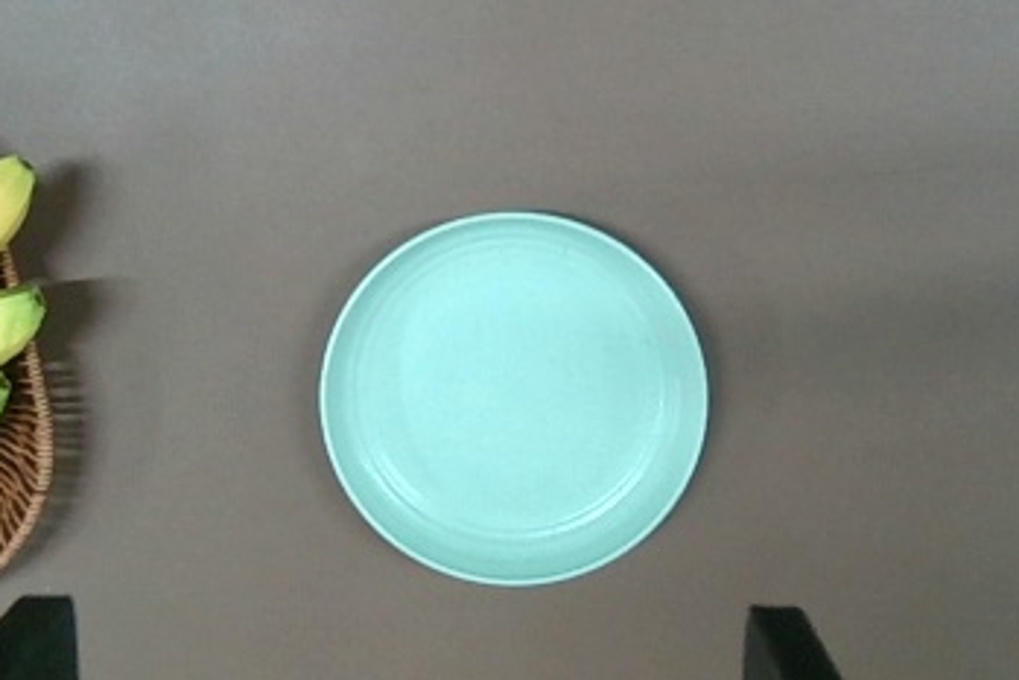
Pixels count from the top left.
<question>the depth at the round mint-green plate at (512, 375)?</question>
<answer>About 600mm.</answer>
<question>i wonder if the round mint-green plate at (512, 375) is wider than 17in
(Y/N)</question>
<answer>N</answer>
